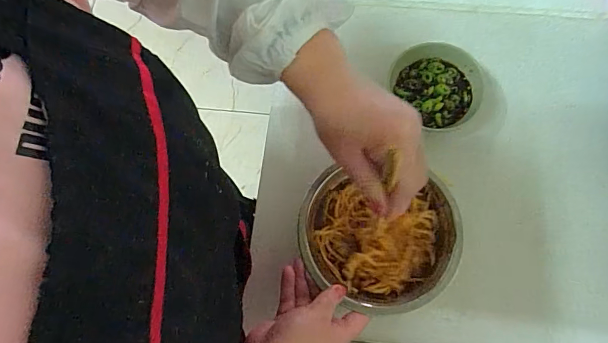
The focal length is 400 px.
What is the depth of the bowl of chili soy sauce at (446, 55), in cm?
51.0
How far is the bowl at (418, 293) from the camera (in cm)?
45.2
